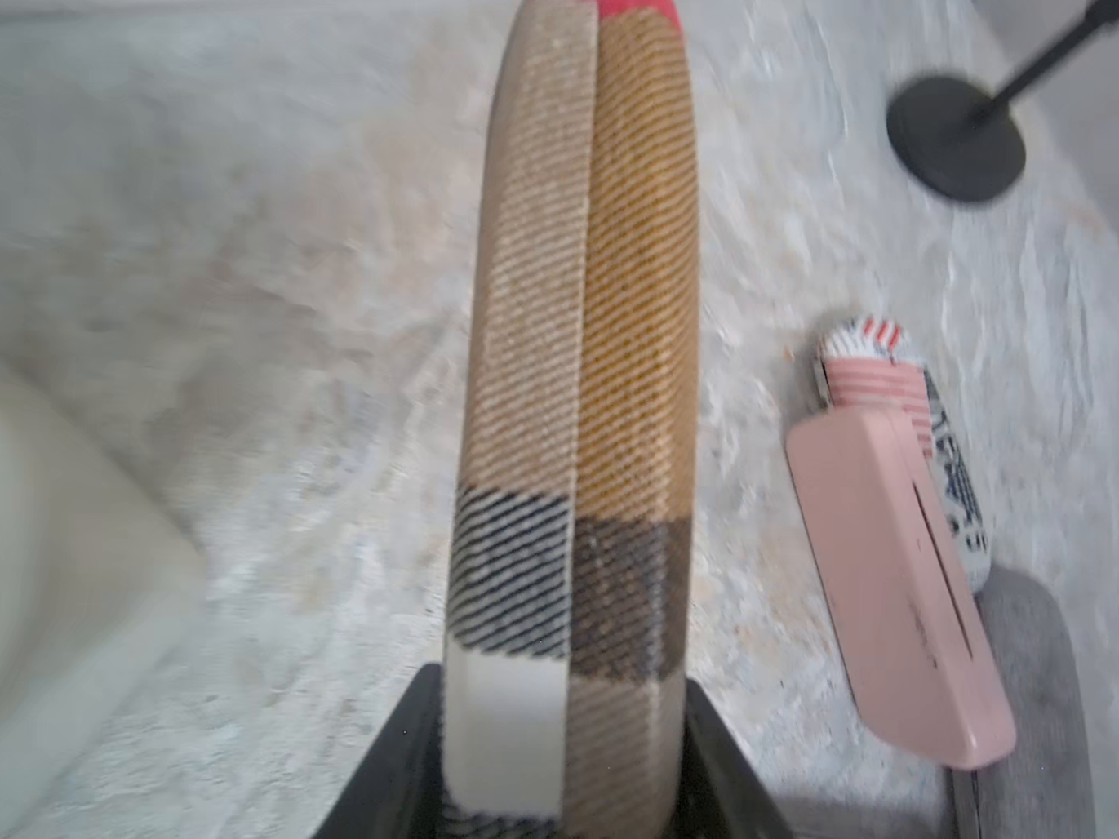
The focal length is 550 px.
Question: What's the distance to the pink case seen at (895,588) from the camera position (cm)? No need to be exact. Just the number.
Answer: 27

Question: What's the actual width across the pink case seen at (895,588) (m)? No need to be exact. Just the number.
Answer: 0.07

